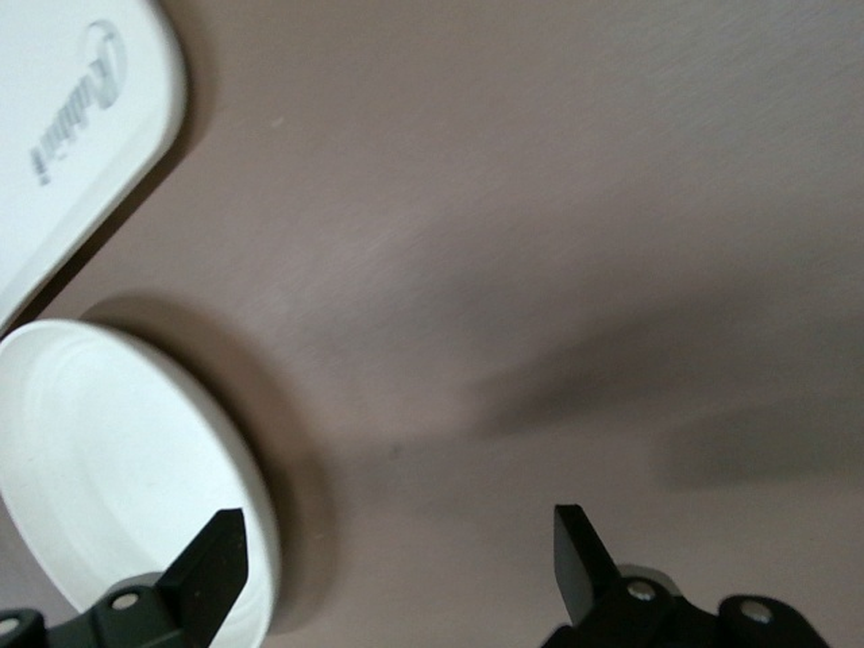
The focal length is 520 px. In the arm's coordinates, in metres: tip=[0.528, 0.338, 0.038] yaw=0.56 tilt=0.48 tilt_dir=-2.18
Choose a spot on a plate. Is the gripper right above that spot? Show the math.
Plate: pixel (110, 461)
Where the gripper would land: (454, 450)
Offset right in the picture ≈ -0.207 m
Offset up in the picture ≈ -0.052 m
Picture right, in the arm's axes = (cos(yaw), sin(yaw)) = (cos(0.56), sin(0.56)) = (0.847, 0.531)
Picture up, in the arm's axes = (-sin(yaw), cos(yaw)) = (-0.531, 0.847)
Move = offset right · picture right + offset up · picture up = -0.207 · (0.847, 0.531) + (-0.052) · (-0.531, 0.847) = (-0.148, -0.154) m
New position = tip + move = (0.528, 0.338) + (-0.148, -0.154) = (0.380, 0.184) m
Distance to move = √((-0.148)² + (-0.154)²) = 0.214 m
Lined up (within 0.02 m)? 0.214 ≥ 0.02, so no
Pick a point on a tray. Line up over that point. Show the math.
Tray: pixel (68, 150)
Where the gripper would land: (454, 450)
Offset right in the picture ≈ -0.180 m
Offset up in the picture ≈ 0.114 m
Picture right, in the arm's axes = (cos(yaw), sin(yaw)) = (cos(0.56), sin(0.56)) = (0.847, 0.531)
Picture up, in the arm's axes = (-sin(yaw), cos(yaw)) = (-0.531, 0.847)
Move = offset right · picture right + offset up · picture up = -0.180 · (0.847, 0.531) + 0.114 · (-0.531, 0.847) = (-0.213, 0.001) m
New position = tip + move = (0.528, 0.338) + (-0.213, 0.001) = (0.315, 0.339) m
Distance to move = √((-0.213)² + 0.001²) = 0.213 m
Lined up already (within 0.02 m)? 0.213 ≥ 0.02, so no
